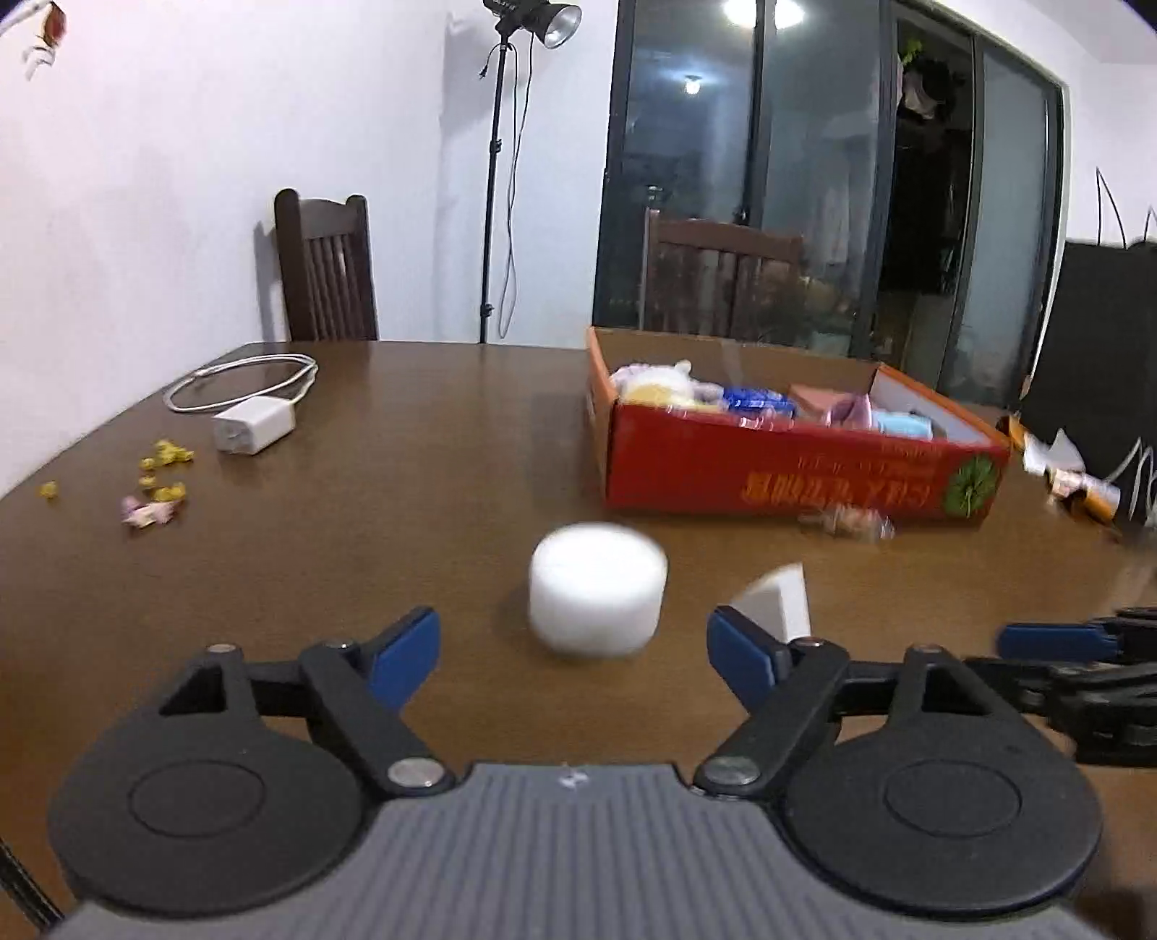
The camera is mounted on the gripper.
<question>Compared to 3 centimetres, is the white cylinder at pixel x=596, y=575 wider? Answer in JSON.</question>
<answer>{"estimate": true}</answer>
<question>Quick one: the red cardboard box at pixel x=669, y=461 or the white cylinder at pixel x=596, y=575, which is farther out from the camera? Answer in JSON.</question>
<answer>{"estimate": "red cardboard box"}</answer>
